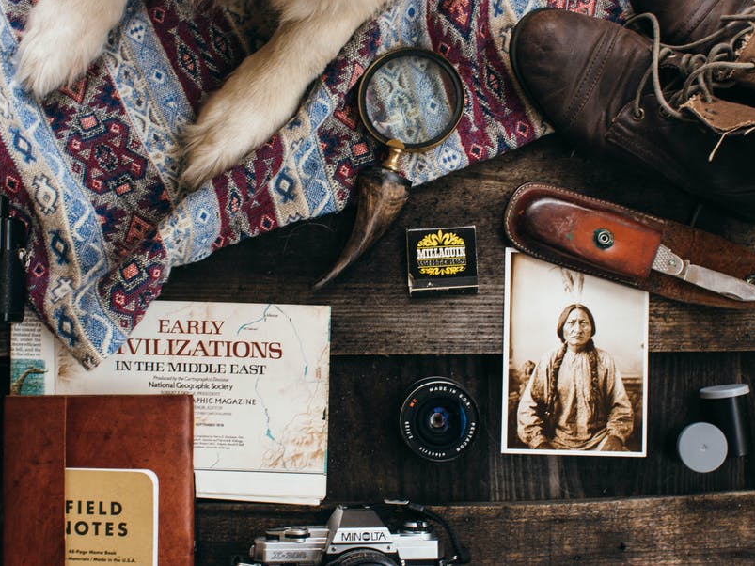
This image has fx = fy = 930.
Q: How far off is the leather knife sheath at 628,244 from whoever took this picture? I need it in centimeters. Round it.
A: Close to 65 cm.
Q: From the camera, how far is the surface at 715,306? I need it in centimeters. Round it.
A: Maybe 66 cm.
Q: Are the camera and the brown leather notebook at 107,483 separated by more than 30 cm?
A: Yes
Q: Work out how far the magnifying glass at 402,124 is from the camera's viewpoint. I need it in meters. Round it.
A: Its depth is about 0.64 m.
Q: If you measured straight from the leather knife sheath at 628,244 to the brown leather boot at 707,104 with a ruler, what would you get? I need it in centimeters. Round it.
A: About 11 cm, straight-line.
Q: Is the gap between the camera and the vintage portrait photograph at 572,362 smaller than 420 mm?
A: No
